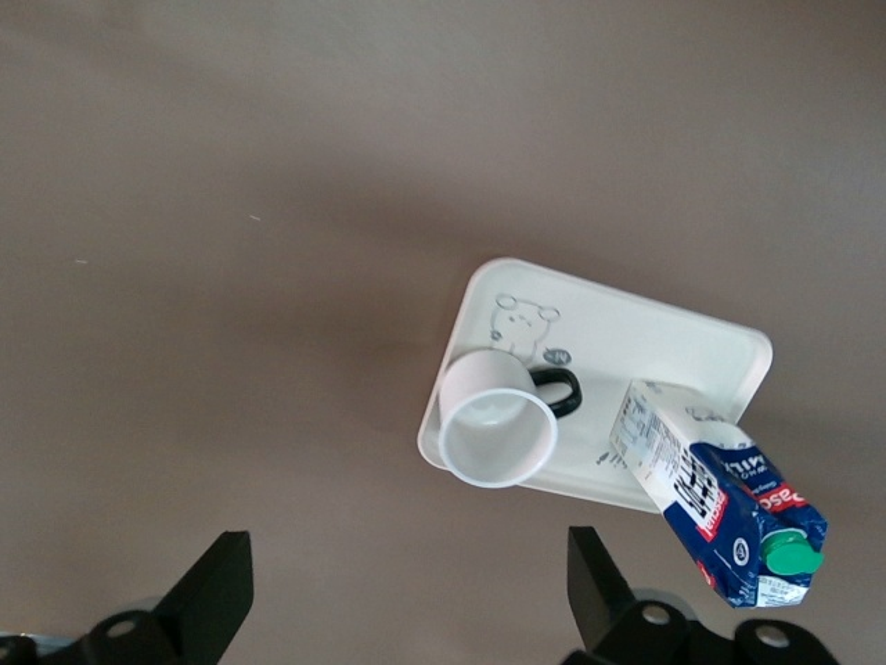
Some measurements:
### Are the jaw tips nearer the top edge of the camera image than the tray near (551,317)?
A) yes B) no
B

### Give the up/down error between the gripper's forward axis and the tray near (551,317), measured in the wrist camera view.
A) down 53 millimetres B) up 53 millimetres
B

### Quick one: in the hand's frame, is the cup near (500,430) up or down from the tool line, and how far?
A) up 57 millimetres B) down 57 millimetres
B

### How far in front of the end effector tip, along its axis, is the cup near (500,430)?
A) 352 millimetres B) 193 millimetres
A

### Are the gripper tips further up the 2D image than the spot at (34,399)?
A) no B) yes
A

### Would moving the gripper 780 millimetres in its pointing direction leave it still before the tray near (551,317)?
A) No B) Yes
A

